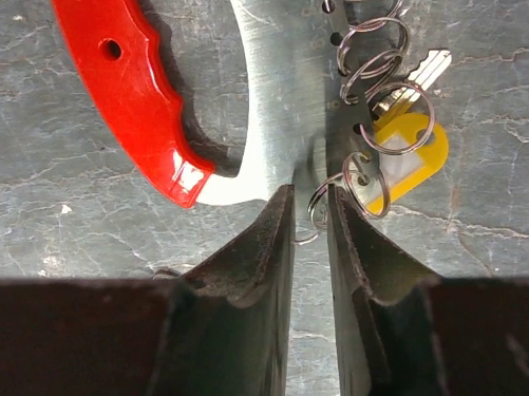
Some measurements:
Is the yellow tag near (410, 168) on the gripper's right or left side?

Right

